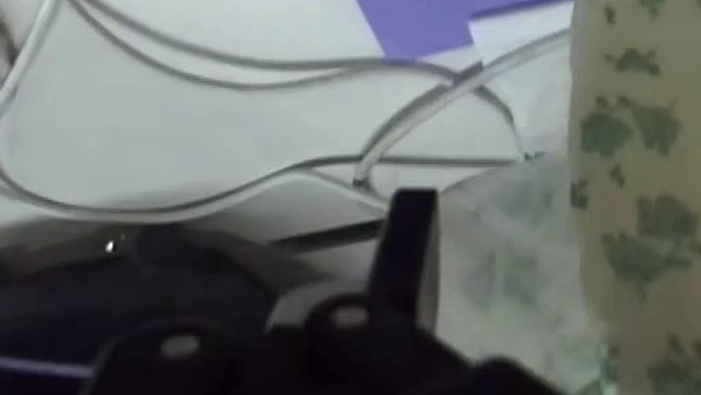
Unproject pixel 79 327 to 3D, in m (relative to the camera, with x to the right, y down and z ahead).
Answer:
(-0.210, 0.101, 0.825)

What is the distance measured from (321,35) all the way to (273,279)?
26.3cm

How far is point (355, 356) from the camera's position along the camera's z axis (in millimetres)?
112

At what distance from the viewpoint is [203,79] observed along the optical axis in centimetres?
70.0

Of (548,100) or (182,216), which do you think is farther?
(182,216)

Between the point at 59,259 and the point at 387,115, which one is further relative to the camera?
the point at 59,259

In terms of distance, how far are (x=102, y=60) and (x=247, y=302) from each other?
8.99 inches

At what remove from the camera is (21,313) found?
0.837 m

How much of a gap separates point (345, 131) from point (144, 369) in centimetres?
60.7

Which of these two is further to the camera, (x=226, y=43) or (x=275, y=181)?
(x=275, y=181)

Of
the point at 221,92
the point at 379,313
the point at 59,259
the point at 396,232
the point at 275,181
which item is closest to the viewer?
the point at 379,313

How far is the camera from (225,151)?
0.748 m

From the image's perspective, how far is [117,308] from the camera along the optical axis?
818 mm

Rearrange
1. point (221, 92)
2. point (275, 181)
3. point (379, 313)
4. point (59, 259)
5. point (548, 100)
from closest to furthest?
point (379, 313), point (548, 100), point (221, 92), point (275, 181), point (59, 259)

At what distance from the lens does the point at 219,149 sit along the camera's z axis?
0.747 meters

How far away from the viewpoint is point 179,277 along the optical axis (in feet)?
2.654

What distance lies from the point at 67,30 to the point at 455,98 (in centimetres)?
26.6

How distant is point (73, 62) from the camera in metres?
0.707

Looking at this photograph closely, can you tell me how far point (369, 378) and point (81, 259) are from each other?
778 millimetres

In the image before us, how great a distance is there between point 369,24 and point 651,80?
42.4 cm

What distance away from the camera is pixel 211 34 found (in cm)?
67.0

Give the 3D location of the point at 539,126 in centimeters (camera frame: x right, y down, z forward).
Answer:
(13.3, -5.0, 66.8)

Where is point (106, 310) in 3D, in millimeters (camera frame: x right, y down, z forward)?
(-189, 88, 820)
